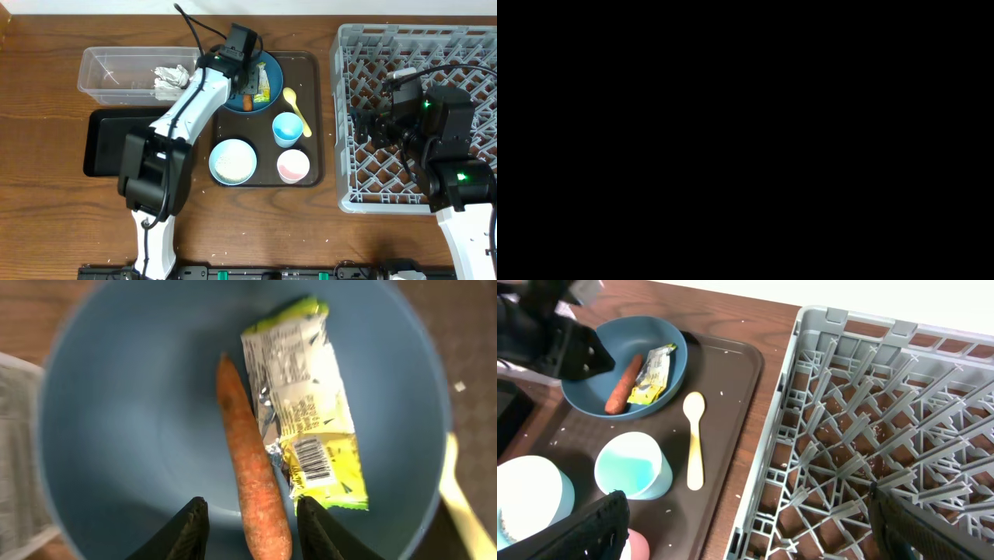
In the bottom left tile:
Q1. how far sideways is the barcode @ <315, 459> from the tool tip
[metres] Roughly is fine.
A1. Right by 0.04 metres.

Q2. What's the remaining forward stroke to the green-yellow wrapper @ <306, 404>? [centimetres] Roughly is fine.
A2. 7 centimetres.

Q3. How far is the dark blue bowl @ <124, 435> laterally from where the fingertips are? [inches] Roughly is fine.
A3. Left by 3 inches.

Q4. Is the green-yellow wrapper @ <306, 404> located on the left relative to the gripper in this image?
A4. No.

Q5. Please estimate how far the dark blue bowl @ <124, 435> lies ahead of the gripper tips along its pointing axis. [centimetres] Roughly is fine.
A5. 6 centimetres.

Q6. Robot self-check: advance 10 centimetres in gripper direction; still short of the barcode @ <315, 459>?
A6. No.

